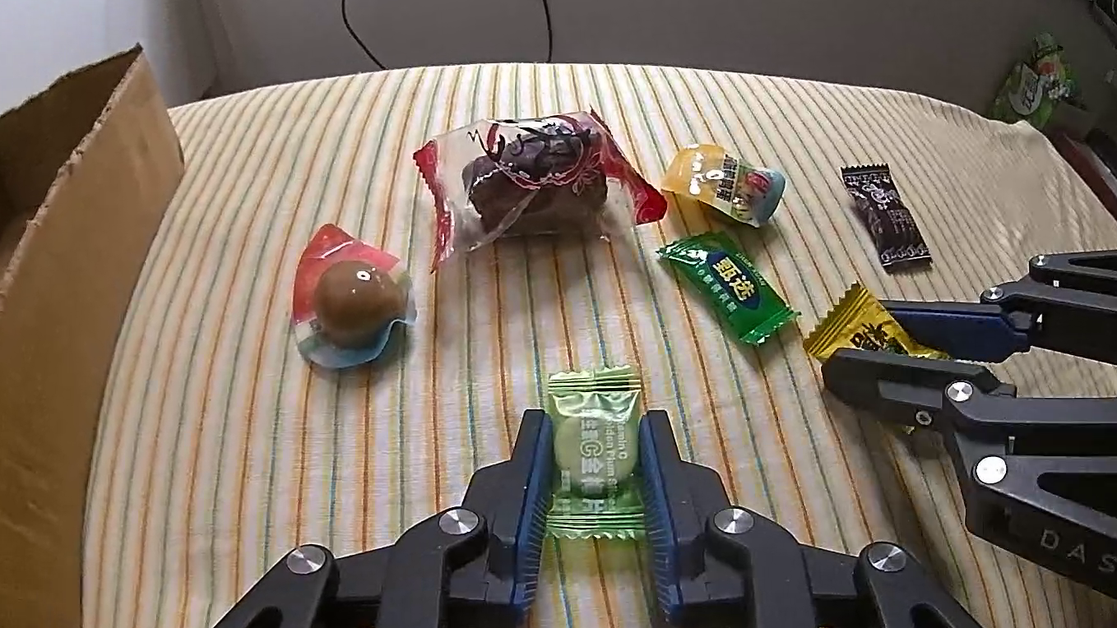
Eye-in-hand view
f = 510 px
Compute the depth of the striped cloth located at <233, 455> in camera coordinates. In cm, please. 10.8 centimetres
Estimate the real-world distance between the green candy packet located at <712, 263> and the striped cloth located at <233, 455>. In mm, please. 158 millimetres
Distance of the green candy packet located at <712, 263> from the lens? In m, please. 0.162 metres
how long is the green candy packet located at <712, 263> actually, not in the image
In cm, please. 4.3 centimetres
